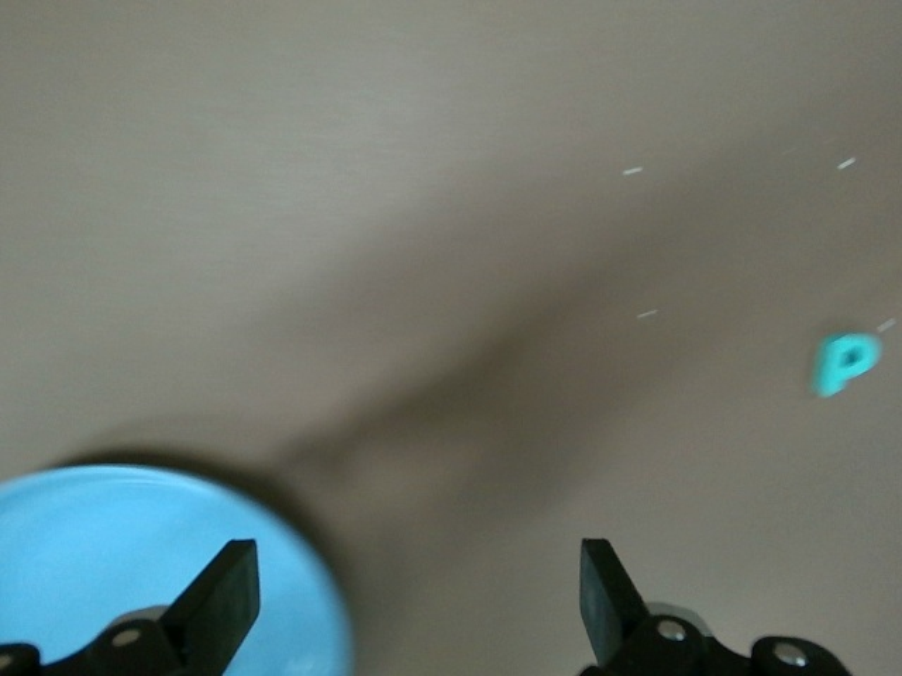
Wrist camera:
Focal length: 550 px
Tell me the distance between the camera and the teal letter. Answer in a sentence.

The depth is 284 mm.

Gripper-to-teal letter alignment offset, please. Answer in a sentence.

The move is 216 mm right and 46 mm up.

